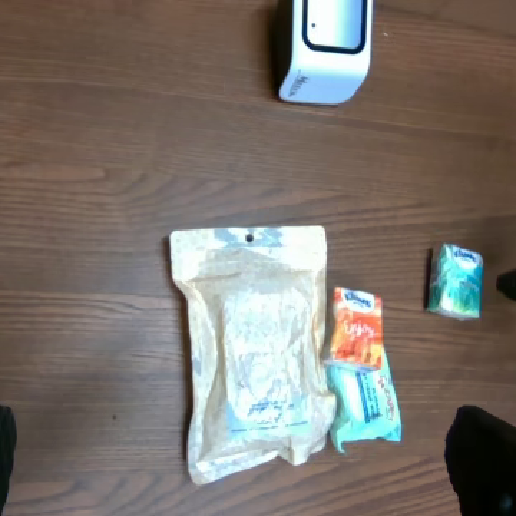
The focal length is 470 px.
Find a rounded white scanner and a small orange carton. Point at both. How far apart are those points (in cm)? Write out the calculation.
Rounded white scanner: at (324, 40), depth ≈ 46.8 cm
Small orange carton: at (356, 349), depth ≈ 43.7 cm
Difference across the image ≈ 30.5 cm
Depth difference = 46.8 - 43.7 = 3.1 cm
Straight-line distance = sqrt(difference across the image^2 + depth difference^2) = sqrt(30.5^2 + 3.1^2) = 30.7 cm
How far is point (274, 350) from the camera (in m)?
0.43
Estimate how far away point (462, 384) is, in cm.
52.0
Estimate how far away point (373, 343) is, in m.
0.44
